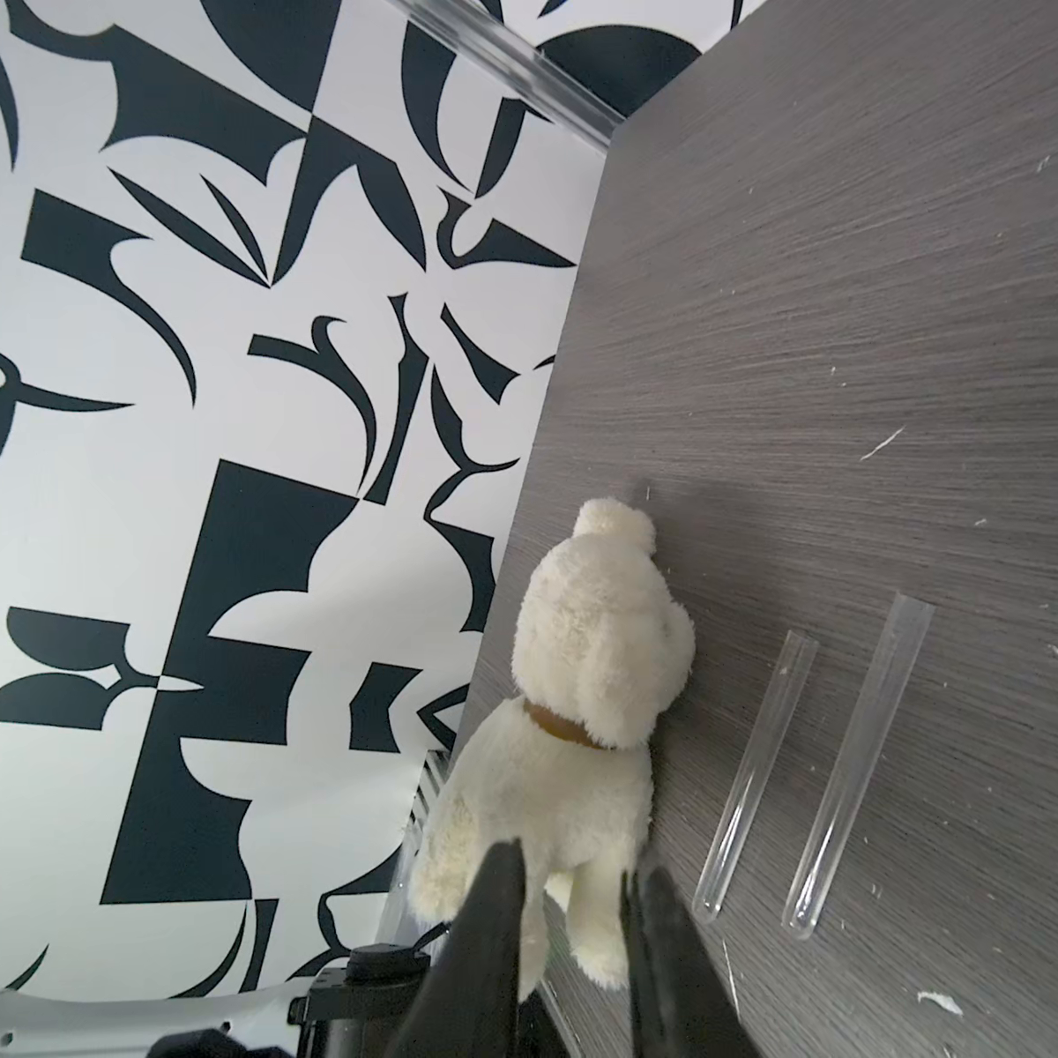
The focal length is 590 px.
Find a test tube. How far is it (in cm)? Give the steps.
Pixel: (907, 622)
Endpoints: (791, 932), (915, 600)
Size in the image = √((915 − 791)² + (932 − 600)²) = 354 px
True size ≈ 15.4 cm
Depth = focal length × true size ÷ size in the image = 590 × 15.4 ÷ 354 = 25.7 cm
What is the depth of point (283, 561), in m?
0.610
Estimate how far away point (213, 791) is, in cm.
60.5
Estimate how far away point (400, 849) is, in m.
0.711
